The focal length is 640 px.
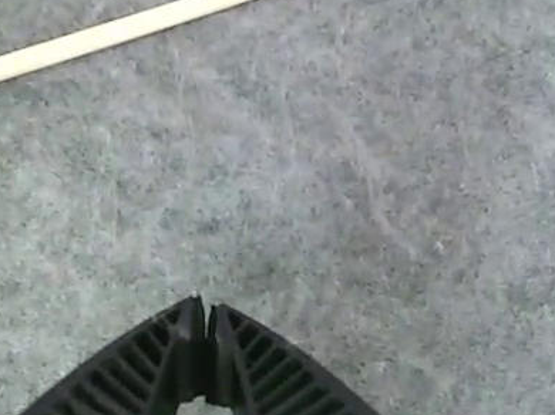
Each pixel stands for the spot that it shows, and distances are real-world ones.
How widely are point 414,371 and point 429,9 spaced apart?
0.101 m

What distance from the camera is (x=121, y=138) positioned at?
16.2 cm

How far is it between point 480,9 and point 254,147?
0.080 m

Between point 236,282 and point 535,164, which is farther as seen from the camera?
point 535,164

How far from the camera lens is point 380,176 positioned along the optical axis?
0.581 feet

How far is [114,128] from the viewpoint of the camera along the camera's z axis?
162mm

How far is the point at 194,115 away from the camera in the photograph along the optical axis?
6.60 inches

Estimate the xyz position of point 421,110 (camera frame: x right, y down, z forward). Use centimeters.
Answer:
(4.0, -2.7, 18.3)

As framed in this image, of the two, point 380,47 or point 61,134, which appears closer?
point 61,134

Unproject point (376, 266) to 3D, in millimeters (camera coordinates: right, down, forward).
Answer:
(26, 16, 173)

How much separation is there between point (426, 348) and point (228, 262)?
57mm

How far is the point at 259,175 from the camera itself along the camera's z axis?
16.9cm

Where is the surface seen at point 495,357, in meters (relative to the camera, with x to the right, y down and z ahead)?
(0.058, 0.040, 0.177)

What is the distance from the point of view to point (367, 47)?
0.182 metres

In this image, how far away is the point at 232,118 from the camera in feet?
0.558

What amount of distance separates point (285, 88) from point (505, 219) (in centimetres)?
7.1

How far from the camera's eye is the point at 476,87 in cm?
18.9

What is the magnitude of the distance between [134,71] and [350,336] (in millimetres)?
88

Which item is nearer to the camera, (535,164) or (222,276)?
(222,276)

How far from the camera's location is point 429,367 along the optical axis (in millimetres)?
172
